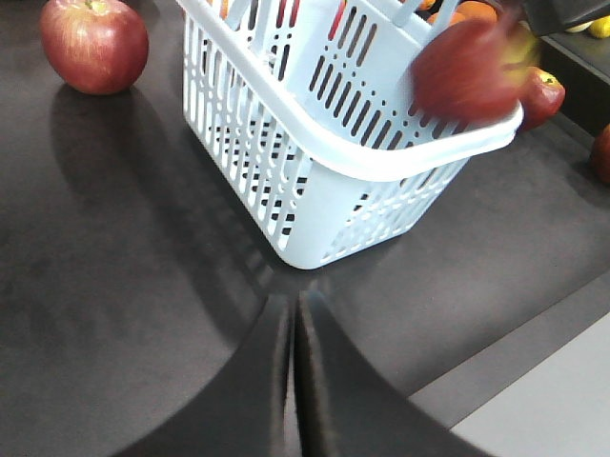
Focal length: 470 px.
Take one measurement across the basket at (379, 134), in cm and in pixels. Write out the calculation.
True size ~ 26.9 cm
Edge pixels: (196, 134), (514, 134)
Size in pixels = 514 - 196 = 318 px
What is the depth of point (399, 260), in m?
0.428
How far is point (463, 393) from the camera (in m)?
0.343
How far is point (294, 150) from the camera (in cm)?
33.3
